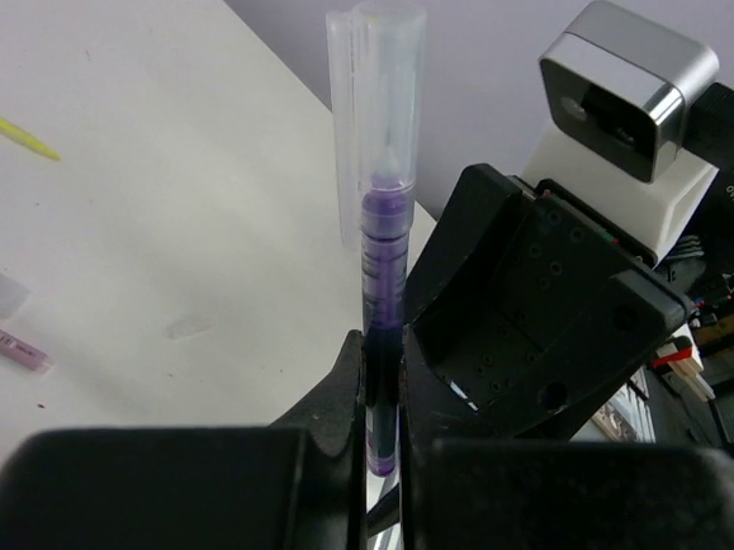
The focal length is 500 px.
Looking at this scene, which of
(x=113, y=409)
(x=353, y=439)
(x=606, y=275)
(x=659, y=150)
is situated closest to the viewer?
(x=353, y=439)

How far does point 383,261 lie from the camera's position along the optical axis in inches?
3.91

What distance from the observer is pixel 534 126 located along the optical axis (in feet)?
2.37

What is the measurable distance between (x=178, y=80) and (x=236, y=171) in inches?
4.86

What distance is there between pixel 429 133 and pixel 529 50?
185 mm

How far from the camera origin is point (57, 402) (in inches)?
12.30

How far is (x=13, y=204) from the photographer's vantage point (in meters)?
0.36

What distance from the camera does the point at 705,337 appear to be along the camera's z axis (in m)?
3.95

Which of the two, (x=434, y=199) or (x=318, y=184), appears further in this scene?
(x=434, y=199)

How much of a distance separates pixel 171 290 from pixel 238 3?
552 mm

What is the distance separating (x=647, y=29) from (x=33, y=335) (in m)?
0.36

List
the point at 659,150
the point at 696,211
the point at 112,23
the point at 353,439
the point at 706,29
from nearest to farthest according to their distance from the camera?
the point at 353,439 → the point at 659,150 → the point at 696,211 → the point at 112,23 → the point at 706,29

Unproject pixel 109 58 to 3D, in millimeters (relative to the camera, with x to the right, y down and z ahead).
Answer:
(-252, -212, 496)

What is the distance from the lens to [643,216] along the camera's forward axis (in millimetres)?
158

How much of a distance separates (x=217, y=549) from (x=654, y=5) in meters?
0.76

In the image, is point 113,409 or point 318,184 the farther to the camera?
point 318,184

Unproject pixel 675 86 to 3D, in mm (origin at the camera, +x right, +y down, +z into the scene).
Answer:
(77, -47, 121)

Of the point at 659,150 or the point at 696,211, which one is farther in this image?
the point at 696,211

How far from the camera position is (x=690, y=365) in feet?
3.61

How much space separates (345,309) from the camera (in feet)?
1.76

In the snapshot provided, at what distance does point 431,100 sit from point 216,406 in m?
0.56

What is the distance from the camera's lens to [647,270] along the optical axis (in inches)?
5.96

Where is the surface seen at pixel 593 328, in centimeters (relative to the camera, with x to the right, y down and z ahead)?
(6.9, 1.6, 14.7)
